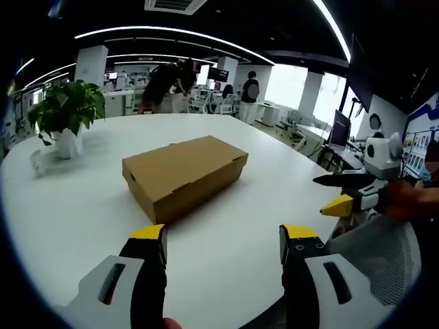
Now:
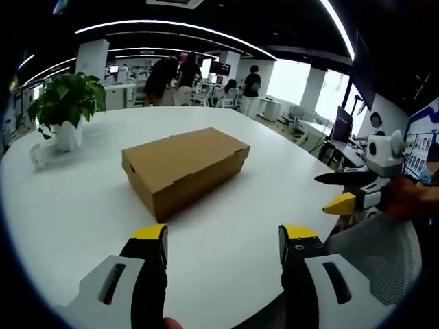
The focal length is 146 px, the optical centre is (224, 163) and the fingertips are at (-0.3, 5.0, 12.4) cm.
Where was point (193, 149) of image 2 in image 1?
[192, 157]
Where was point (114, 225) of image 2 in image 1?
[115, 232]
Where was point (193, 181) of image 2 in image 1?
[192, 190]
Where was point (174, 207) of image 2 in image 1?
[174, 215]
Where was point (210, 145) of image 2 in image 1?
[209, 153]
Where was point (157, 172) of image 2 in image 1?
[157, 180]
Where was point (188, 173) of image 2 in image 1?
[188, 182]
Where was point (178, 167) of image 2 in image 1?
[177, 176]
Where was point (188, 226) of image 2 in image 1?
[188, 234]
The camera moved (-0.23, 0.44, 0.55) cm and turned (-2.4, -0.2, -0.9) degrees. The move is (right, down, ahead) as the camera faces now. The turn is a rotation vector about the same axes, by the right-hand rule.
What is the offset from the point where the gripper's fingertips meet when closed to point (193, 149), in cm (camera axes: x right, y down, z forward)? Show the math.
In image 1: (192, 157)
Lens distortion: small
With the camera's turn undone = (192, 157) rotated by (2.4, 0.2, 0.9) degrees = (193, 150)
Shift in y = 150 − 149 = 1 px, too small to triangulate
Estimated depth ≈ 32.7 cm
Right of the camera ≈ -7.1 cm
Down from the camera ≈ -3.4 cm
From the fingertips = (right, down, depth) − fingertips = (-7.1, -3.4, 32.7) − (-0.3, 5.0, 12.4) = (-6.8, -8.4, 20.3) cm
Would closing now pinch that exact spot? no
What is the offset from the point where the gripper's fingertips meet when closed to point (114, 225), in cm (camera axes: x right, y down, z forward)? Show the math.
In image 1: (115, 232)
Lens distortion: too large to triangulate
Estimated depth ≈ 20.1 cm
Right of the camera ≈ -21.2 cm
Down from the camera ≈ 12.0 cm
From the fingertips = (right, down, depth) − fingertips = (-21.2, 12.0, 20.1) − (-0.3, 5.0, 12.4) = (-20.9, 7.0, 7.7) cm
Would closing now pinch that exact spot? no
